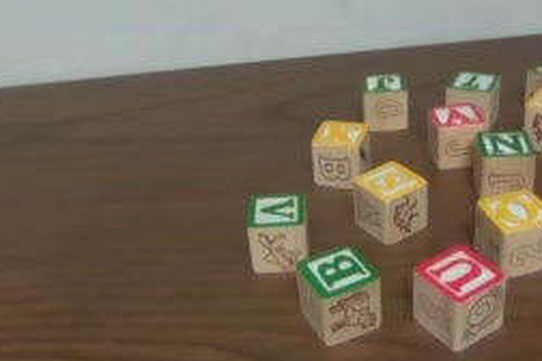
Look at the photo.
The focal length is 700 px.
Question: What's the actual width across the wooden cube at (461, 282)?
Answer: 45 millimetres.

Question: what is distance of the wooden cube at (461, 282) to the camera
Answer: 306 millimetres.

